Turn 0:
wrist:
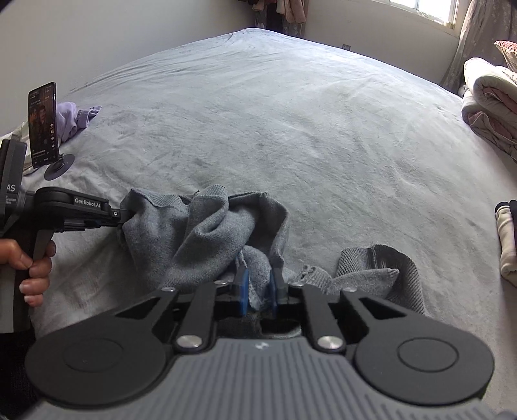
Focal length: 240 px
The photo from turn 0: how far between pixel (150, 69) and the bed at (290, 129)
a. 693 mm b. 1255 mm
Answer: a
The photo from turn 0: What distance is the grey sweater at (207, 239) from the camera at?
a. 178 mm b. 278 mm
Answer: a
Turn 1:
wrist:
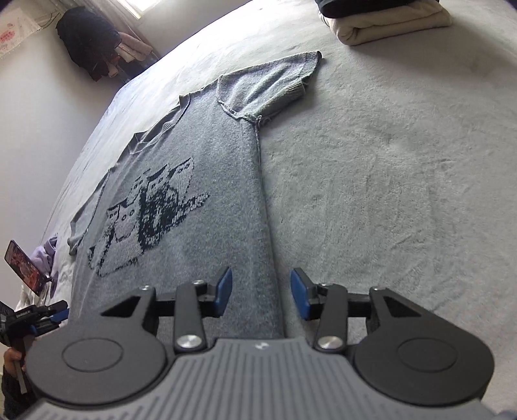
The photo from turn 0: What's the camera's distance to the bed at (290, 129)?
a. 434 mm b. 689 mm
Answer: a
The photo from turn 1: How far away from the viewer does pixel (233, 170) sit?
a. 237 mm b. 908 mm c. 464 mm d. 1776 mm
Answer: a
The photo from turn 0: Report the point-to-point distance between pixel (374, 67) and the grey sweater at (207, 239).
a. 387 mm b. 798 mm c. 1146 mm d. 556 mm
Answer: c
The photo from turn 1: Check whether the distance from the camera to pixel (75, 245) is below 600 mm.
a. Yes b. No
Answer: a
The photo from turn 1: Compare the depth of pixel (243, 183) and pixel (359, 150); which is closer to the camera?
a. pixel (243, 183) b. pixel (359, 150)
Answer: b
